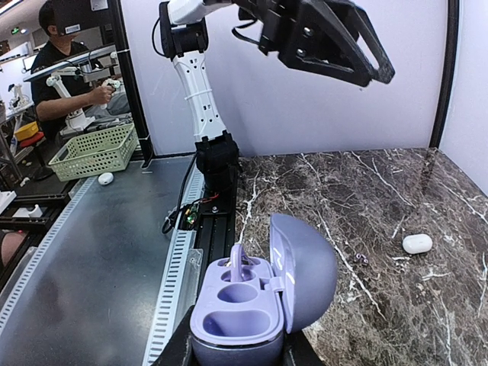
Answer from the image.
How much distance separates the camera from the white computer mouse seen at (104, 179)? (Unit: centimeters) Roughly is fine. 72
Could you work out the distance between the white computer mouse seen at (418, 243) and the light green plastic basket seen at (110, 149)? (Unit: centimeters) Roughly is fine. 84
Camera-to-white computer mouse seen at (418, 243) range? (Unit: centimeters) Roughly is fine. 40
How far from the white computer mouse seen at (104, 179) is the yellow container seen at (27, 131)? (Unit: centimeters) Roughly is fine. 260
